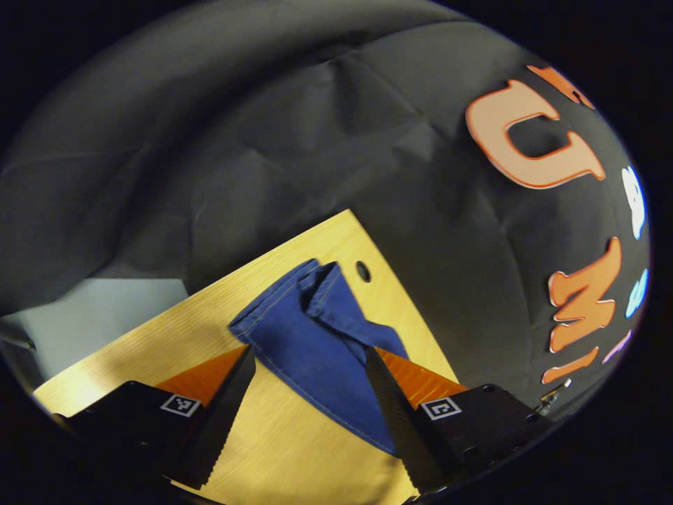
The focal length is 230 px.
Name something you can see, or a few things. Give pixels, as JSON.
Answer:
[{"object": "wooden table", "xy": [172, 337]}, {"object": "jeans", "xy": [313, 337]}]

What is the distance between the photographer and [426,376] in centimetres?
9.7

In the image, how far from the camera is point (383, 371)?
11.0cm

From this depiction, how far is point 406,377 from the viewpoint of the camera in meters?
0.099

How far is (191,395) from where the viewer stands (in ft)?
0.213

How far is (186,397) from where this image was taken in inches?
2.42

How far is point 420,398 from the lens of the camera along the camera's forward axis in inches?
3.03
